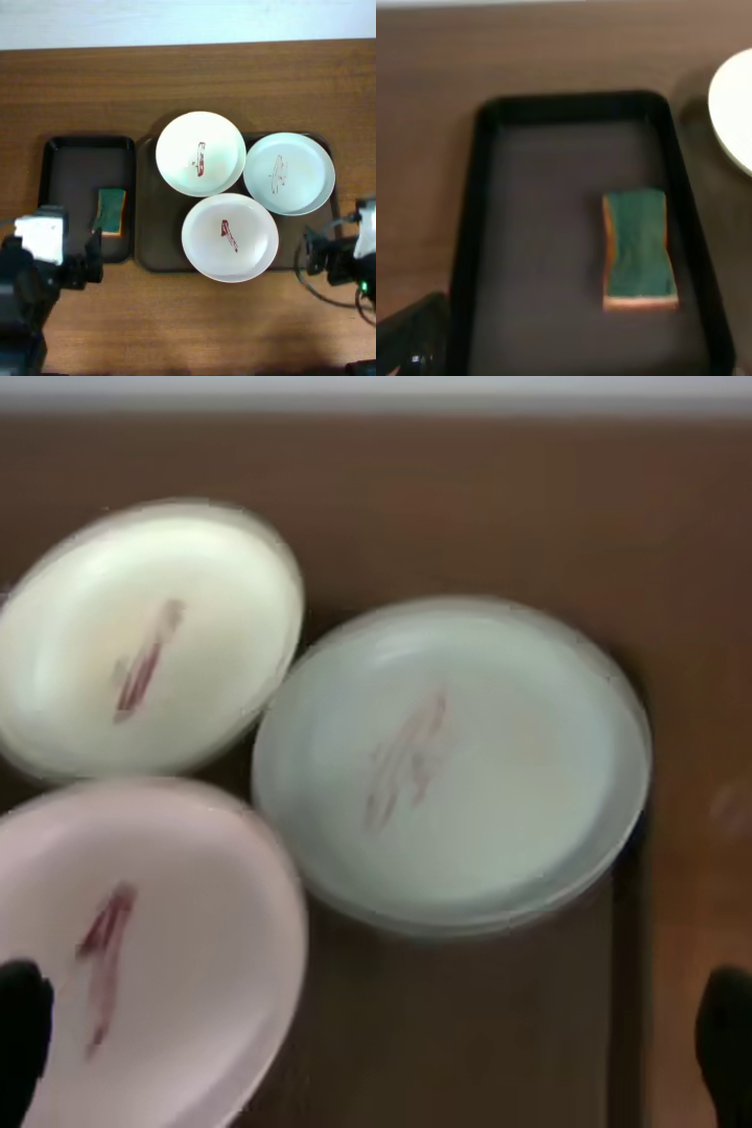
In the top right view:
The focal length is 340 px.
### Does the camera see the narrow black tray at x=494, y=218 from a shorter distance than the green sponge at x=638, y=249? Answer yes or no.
No

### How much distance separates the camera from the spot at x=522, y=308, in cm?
Roughly 26.8 cm

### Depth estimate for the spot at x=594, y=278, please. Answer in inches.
Roughly 10.8 in

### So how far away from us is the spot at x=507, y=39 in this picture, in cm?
Roughly 47.5 cm

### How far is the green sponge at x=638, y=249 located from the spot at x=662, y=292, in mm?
Roughly 37 mm

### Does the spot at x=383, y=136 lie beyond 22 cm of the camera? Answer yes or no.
Yes

